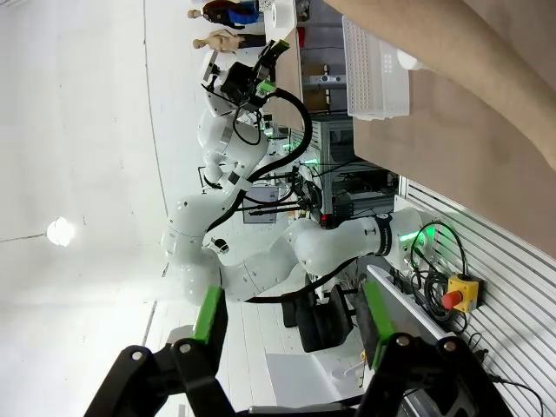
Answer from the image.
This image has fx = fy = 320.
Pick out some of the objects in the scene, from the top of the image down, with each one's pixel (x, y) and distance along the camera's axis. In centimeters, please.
white paper roll: [280, 12]; 150.4 cm
mannequin torso: [221, 41]; 413.3 cm
white plastic basket: [378, 86]; 77.5 cm
yellow emergency stop box: [469, 290]; 62.1 cm
black office chair: [327, 325]; 247.9 cm

